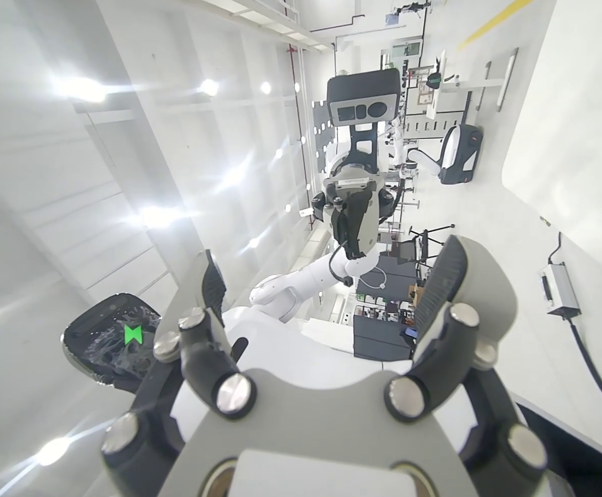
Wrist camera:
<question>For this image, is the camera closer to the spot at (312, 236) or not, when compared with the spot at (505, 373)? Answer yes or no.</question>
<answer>no</answer>
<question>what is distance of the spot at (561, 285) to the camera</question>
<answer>Its depth is about 1.11 m.</answer>
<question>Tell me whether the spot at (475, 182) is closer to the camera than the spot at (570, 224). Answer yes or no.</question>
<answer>no</answer>
